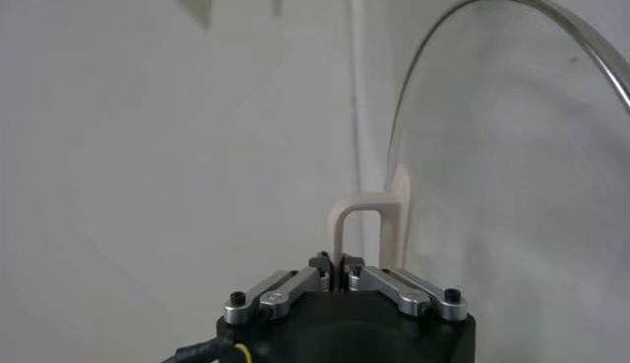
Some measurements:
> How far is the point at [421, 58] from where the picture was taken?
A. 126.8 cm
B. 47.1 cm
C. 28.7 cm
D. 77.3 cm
C. 28.7 cm
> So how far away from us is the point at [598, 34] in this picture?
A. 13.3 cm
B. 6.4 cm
A. 13.3 cm
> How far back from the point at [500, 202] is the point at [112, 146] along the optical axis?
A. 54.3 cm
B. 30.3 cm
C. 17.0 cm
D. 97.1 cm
B. 30.3 cm
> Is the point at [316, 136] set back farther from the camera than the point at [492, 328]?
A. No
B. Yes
B. Yes
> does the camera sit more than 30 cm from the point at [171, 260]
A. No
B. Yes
B. Yes
